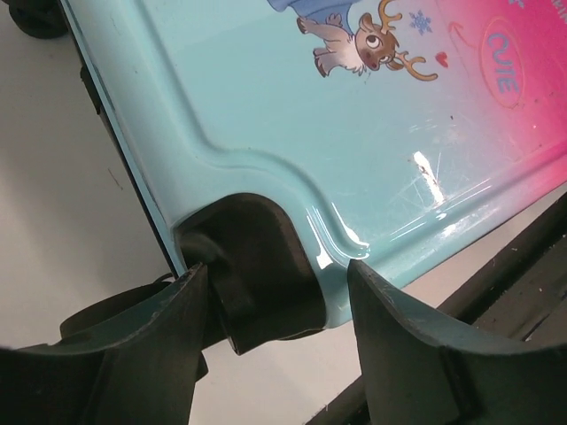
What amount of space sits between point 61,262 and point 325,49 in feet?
0.967

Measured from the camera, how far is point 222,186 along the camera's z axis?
0.467 feet

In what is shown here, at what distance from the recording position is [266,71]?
157 millimetres

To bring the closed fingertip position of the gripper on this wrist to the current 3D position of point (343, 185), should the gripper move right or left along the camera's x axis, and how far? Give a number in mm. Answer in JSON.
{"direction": "right", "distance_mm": 28}

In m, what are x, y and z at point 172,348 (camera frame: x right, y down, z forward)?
(-0.030, 0.035, 0.091)

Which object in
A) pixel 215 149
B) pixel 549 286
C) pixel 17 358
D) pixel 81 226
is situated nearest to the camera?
pixel 17 358

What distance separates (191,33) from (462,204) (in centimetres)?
15.4

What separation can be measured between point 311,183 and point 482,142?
103 mm

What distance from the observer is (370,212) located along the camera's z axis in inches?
6.36

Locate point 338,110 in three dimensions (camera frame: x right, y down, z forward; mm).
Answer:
(25, -50, 164)

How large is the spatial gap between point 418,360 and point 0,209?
1.213 feet

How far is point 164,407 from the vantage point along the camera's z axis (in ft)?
0.281

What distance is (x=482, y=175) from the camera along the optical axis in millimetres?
183

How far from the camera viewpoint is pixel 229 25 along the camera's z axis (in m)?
0.155

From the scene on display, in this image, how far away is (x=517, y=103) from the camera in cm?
19.7

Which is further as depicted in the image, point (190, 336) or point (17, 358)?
point (190, 336)

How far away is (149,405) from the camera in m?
0.077

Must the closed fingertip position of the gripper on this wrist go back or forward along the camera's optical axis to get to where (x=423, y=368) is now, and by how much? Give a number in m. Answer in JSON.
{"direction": "back", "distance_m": 0.082}

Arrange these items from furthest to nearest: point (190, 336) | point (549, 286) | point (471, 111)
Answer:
1. point (549, 286)
2. point (471, 111)
3. point (190, 336)

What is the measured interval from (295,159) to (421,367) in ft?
0.343

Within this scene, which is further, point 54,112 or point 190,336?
point 54,112

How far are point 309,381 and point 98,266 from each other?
0.779 feet

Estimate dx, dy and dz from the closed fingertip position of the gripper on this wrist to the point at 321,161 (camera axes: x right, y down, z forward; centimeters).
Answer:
(1.8, -4.2, 0.9)

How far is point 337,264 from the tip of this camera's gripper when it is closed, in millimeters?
25

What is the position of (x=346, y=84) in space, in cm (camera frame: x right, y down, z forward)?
(2.9, -6.3, 16.7)

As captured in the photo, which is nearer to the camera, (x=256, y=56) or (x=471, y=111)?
(x=256, y=56)

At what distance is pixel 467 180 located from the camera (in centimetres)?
18.0
